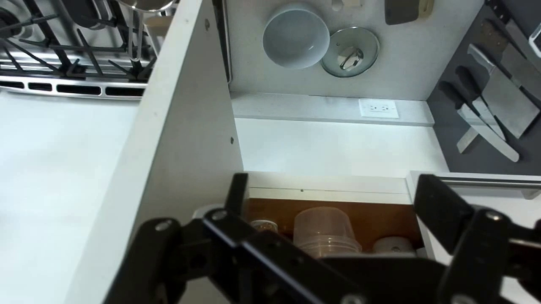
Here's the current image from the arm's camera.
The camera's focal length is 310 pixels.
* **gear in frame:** no
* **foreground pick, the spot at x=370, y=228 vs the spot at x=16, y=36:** the spot at x=370, y=228
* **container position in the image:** x=324, y=227
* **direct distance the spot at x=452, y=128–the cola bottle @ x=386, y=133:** not found
